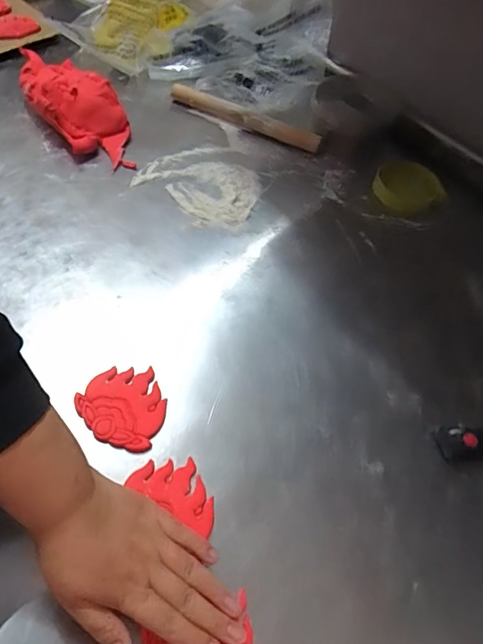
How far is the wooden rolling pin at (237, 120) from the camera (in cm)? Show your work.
Edge pixels: (171, 91), (320, 147)
Real span ≈ 23.5 cm
Span in pixels = √((320 − 171)² + (147 − 91)²) = 159 px
Focal length ≈ 470 px
Distance = focal length × real span / span in pixels = 470 × 23.5 / 159 = 69.5 cm
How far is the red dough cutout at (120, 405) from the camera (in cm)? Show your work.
Edge pixels: (73, 402), (167, 402)
Real span ≈ 8.9 cm
Span in pixels = 167 − 73 = 94 px
Distance = focal length × real span / span in pixels = 470 × 8.9 / 94 = 44.5 cm
